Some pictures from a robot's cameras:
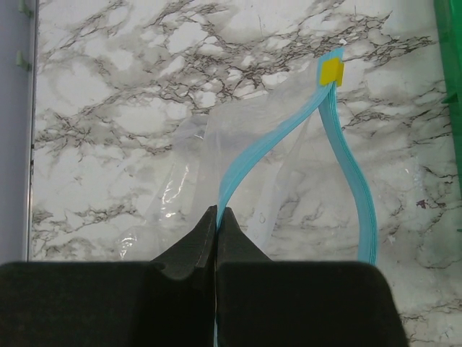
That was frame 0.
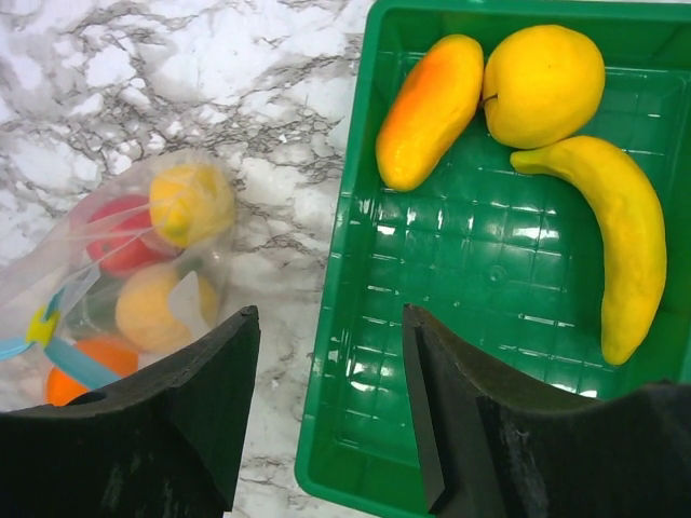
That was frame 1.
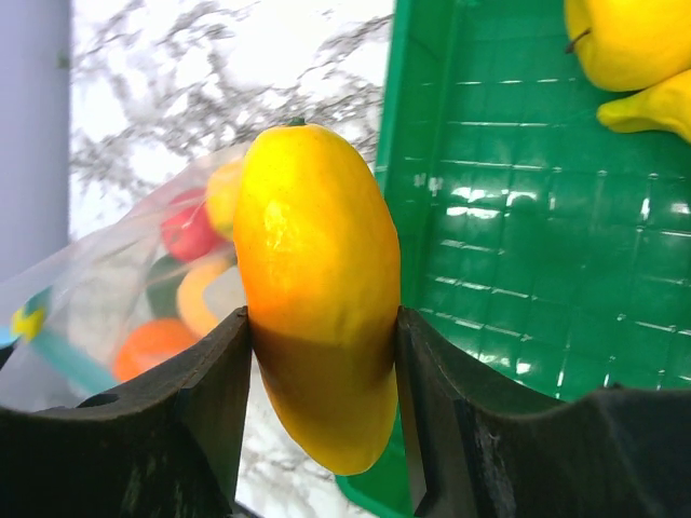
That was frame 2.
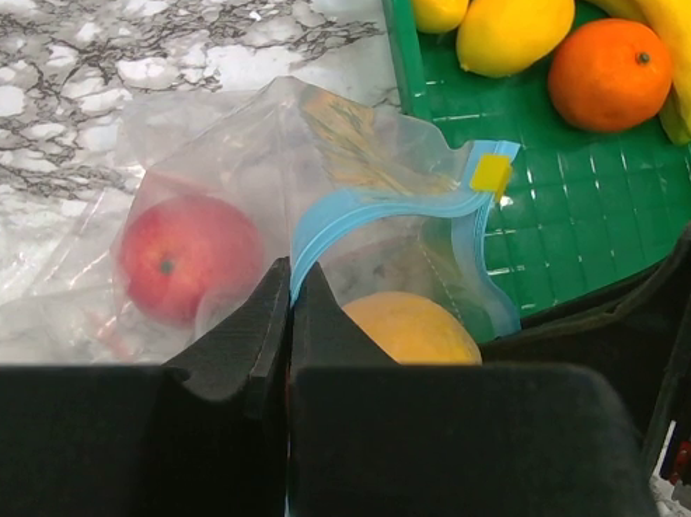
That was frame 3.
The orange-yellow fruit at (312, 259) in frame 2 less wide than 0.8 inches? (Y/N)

N

